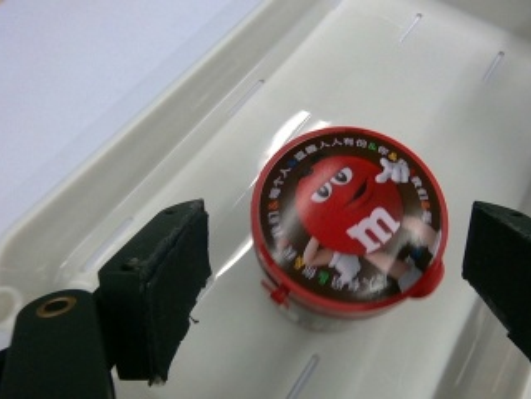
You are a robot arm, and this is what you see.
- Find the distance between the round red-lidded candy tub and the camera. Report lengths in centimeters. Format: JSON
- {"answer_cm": 11.3}
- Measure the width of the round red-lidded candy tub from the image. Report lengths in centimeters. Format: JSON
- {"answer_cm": 6.5}
